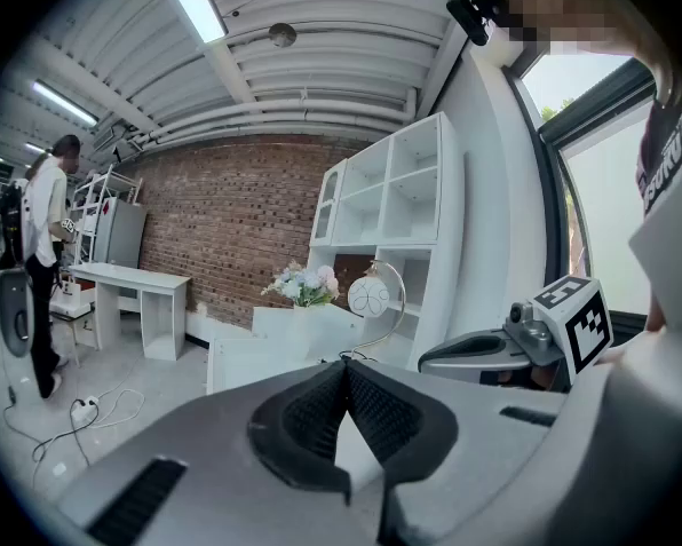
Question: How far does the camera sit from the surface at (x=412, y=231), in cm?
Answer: I'd estimate 90.7 centimeters.

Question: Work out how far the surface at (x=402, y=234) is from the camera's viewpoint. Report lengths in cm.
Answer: 87.4 centimeters or so.

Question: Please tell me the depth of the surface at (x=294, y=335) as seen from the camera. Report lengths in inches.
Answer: Depth: 22.6 inches.

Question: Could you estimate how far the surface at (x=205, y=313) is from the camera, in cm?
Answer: I'd estimate 161.1 centimeters.

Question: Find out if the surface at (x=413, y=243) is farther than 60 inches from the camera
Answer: Nope

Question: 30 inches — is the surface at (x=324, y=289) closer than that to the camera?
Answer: Yep

